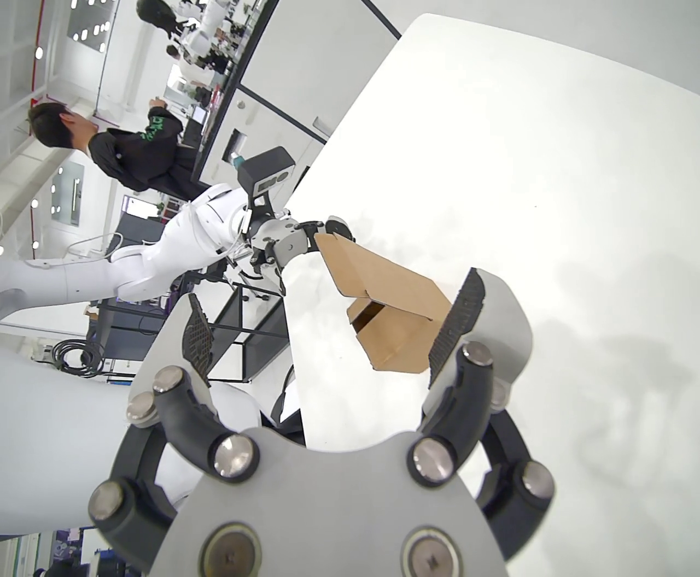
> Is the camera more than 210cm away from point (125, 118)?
yes
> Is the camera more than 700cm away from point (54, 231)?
no
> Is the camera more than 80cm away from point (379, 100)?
no
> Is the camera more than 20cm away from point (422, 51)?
yes
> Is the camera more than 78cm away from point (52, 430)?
no
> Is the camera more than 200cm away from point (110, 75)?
yes
